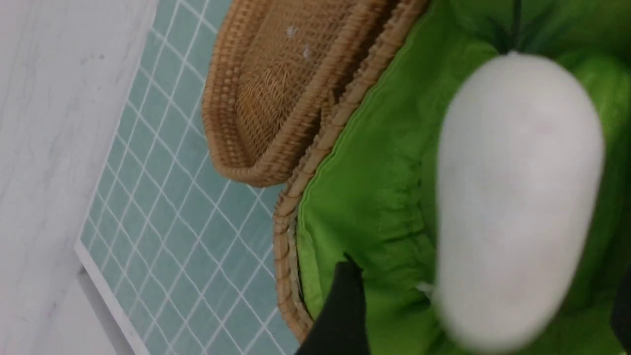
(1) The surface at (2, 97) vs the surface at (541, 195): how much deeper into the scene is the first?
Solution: About 0.266 metres
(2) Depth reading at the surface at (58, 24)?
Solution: About 0.373 metres
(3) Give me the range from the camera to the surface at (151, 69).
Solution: About 0.445 metres
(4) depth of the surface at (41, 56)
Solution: About 0.378 metres
